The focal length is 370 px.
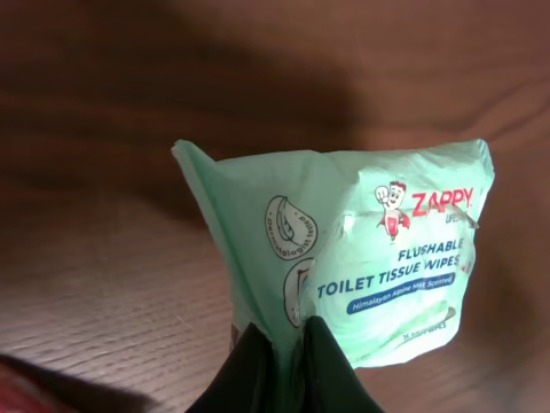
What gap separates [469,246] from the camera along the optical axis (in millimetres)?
127

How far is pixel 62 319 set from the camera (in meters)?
0.134

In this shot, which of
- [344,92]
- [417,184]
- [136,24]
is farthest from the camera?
[344,92]

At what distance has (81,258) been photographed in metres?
0.137

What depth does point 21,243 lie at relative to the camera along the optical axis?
0.128 metres

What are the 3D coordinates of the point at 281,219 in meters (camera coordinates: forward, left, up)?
(0.093, -0.002, -0.003)

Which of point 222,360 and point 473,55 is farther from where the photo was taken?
point 473,55

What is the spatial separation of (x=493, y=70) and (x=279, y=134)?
18.3cm

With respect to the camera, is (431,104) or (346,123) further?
(431,104)

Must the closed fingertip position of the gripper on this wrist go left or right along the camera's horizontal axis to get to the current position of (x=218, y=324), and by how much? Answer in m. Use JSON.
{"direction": "left", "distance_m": 0.025}

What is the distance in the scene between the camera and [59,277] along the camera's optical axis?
0.134 metres

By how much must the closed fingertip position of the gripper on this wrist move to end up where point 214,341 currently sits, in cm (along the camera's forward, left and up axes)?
(6.7, 2.7, -2.5)

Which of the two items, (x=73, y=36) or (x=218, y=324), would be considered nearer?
(x=73, y=36)

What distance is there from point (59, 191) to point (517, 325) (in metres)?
0.314

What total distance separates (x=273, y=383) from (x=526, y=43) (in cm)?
32.1

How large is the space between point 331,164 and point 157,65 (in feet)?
0.292

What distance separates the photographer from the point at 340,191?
10.1cm

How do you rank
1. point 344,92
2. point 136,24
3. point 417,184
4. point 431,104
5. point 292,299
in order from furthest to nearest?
point 431,104 > point 344,92 > point 136,24 > point 417,184 > point 292,299

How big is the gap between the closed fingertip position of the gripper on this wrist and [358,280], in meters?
0.029

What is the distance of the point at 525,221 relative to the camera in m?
0.281

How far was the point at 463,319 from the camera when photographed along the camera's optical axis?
0.246 m

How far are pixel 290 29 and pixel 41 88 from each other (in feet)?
0.362

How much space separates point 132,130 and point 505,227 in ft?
0.853

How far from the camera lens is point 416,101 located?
8.69 inches

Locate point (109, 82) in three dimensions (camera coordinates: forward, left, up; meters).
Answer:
(0.141, 0.062, 0.047)

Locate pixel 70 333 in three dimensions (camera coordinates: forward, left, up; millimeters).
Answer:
(135, 74, -46)

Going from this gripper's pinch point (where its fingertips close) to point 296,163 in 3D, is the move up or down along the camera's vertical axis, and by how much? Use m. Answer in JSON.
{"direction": "up", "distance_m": 0.046}
